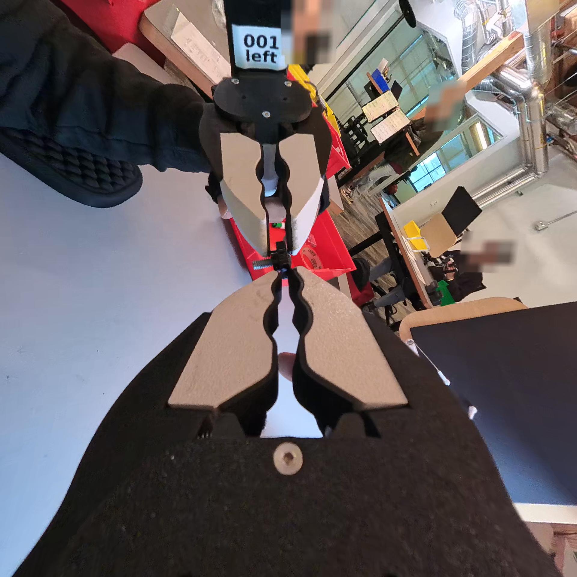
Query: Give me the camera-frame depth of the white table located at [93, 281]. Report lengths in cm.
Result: 28.1 cm.
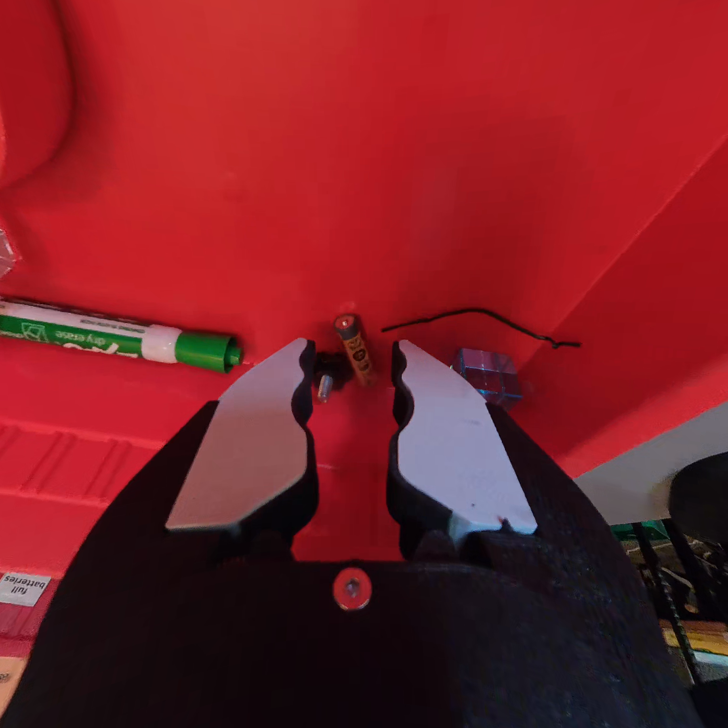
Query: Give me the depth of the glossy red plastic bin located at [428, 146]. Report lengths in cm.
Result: 9.3 cm.
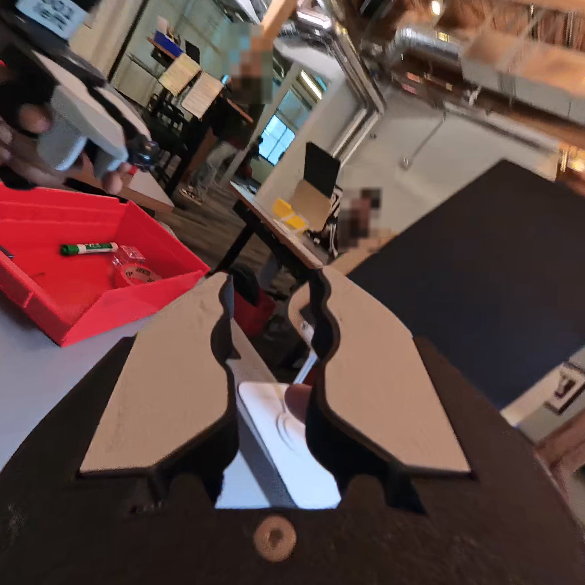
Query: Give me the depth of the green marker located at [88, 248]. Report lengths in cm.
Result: 58.4 cm.
